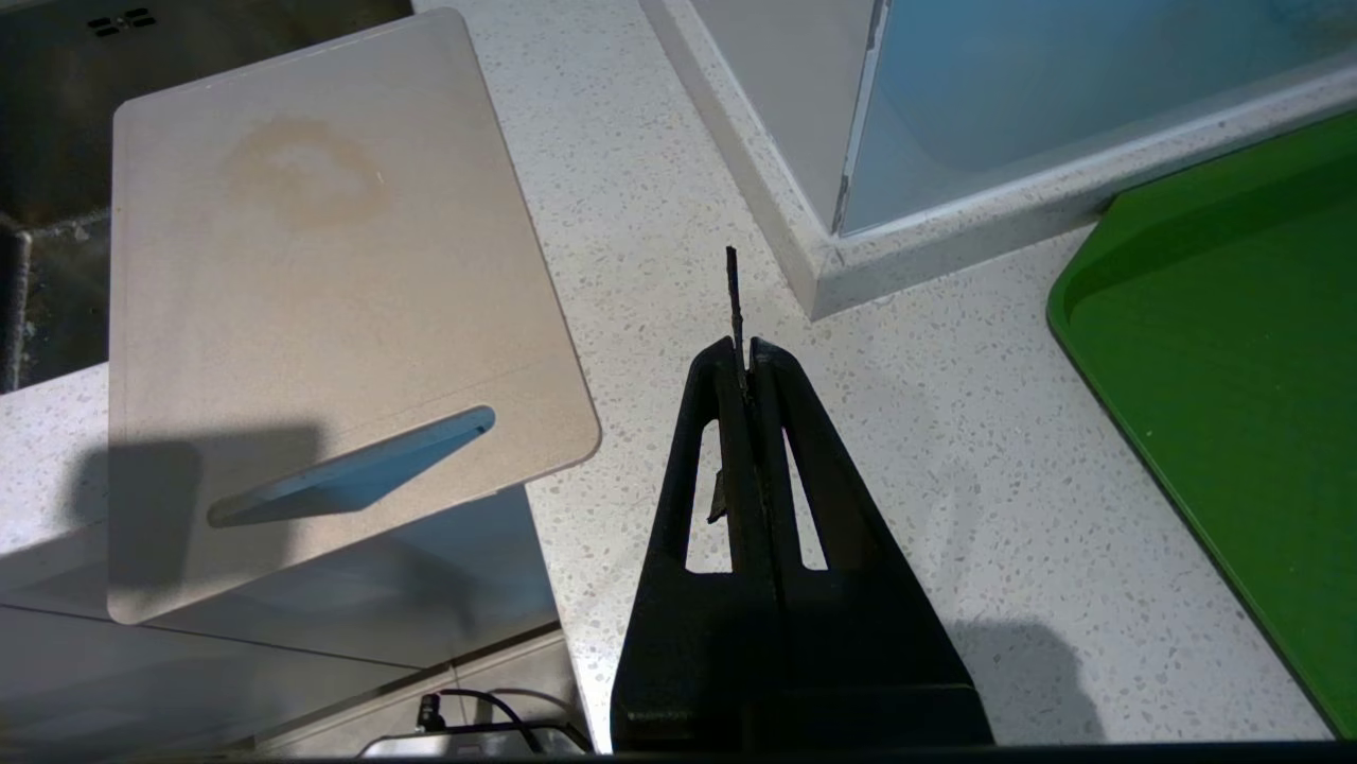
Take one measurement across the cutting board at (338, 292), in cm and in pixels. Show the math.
Real size: about 24.6 cm
Edges: (110, 369), (532, 228)
Size in the image = sqrt((532 - 110)^2 + (369 - 228)^2) = 445 px
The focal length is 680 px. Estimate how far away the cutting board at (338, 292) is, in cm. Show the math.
Distance from the camera = focal length * real size / size in the image = 680 * 24.6 / 445 = 37.6 cm
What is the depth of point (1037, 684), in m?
0.293
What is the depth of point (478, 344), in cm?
38.2
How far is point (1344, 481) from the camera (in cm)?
32.0
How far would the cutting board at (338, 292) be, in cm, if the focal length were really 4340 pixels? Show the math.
Distance from the camera = focal length * real size / size in the image = 4340 * 24.6 / 445 = 239.9 cm
